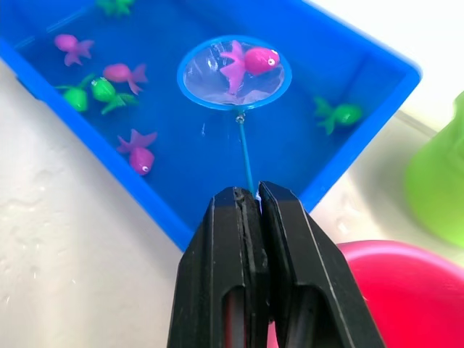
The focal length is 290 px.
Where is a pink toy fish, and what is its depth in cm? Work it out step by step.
Location: (250, 59)
Opposite edges: (233, 40), (254, 75)
Apparent span = sqrt((254 - 233)^2 + (75 - 40)^2) = 41 px
Actual span ≈ 2.8 cm
Distance = focal length * actual span / apparent span = 290 * 2.8 / 41 = 19.8 cm
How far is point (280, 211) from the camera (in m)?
0.069
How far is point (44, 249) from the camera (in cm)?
21.7
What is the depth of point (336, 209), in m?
0.225
